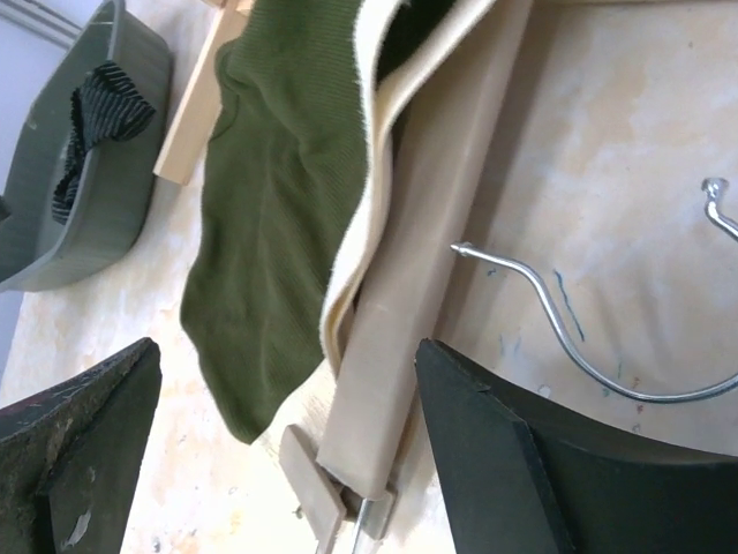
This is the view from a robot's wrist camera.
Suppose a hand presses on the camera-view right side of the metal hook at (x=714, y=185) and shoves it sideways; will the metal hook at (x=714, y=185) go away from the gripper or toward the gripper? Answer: toward the gripper
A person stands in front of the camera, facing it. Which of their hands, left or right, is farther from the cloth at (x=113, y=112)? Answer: left
